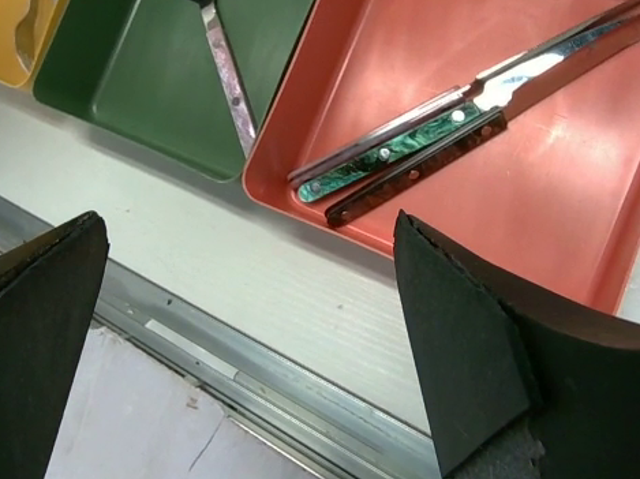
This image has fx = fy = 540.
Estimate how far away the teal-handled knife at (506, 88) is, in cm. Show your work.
True size ≈ 2.9 cm
Opposite edges: (494, 68), (521, 112)
Size in pixels = √((521 - 494)² + (112 - 68)²) = 52 px
Depth = focal length · true size / size in pixels = 540 · 2.9 / 52 = 30.1 cm
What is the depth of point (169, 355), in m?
0.36
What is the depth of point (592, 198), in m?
0.27
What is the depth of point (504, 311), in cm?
8.2
